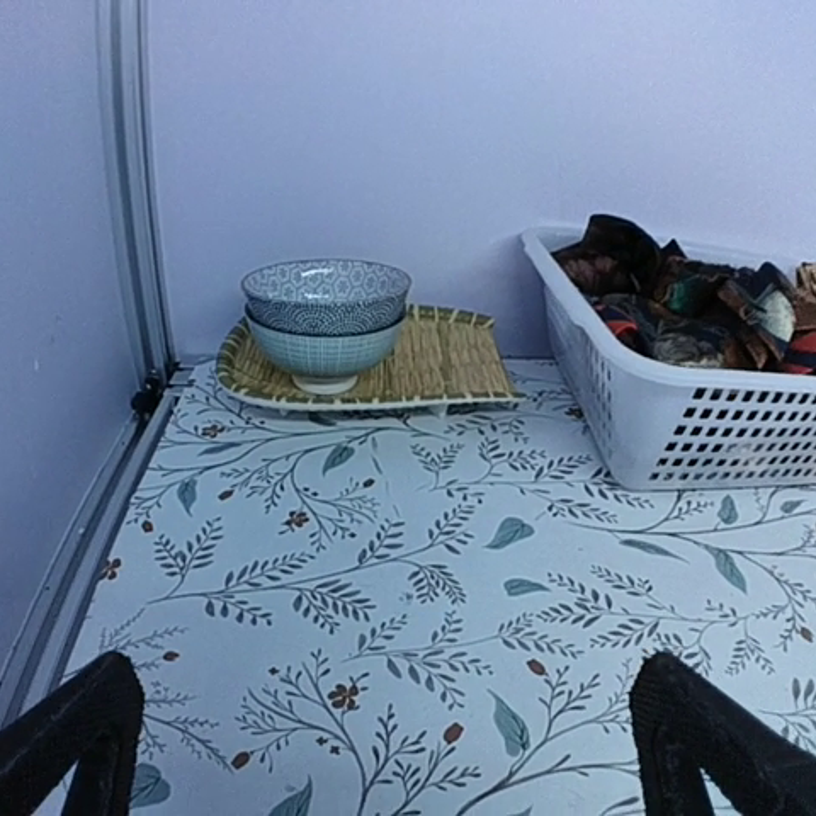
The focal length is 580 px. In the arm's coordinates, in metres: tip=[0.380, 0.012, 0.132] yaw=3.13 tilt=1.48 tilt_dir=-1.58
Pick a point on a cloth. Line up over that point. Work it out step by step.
Cloth: pixel (680, 310)
Where the gripper would land: below the image
Gap right in the image ≈ 0.209 m
Gap up in the image ≈ 0.300 m
Image right, in the arm's axes = (cos(yaw), sin(yaw)) = (cos(3.13), sin(3.13)) = (-1.000, 0.012)
Image up, in the arm's axes = (-sin(yaw), cos(yaw)) = (-0.012, -1.000)
Move = gap right · image right + gap up · image up = 0.209 · (-1.000, 0.012) + 0.300 · (-0.012, -1.000) = (-0.213, -0.297) m
Target = tip + move = (0.380, 0.012) + (-0.213, -0.297) = (0.167, -0.285) m
Distance to move = √((-0.213)² + (-0.297)²) = 0.365 m
Lined up already (within 0.02 m)? 0.365 ≥ 0.02, so no
